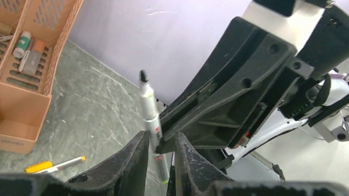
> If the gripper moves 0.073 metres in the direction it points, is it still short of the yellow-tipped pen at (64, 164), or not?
yes
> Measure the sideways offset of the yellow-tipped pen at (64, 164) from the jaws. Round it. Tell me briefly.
0.19 metres to the left, roughly.
